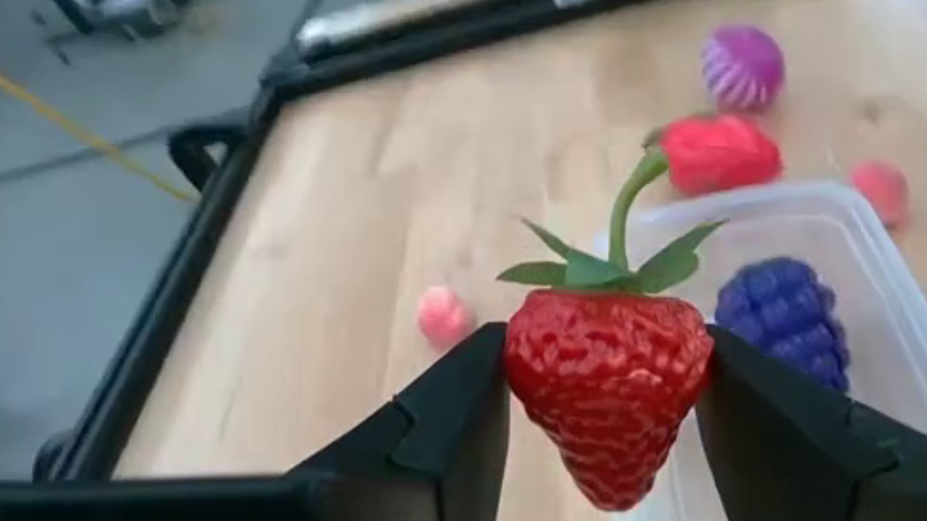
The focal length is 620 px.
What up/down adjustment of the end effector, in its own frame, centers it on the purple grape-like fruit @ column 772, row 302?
Down: 1.9 inches.
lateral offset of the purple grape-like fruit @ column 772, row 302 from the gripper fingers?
Right: 3.1 inches.
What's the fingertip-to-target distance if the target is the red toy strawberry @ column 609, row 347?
About 0.9 inches.
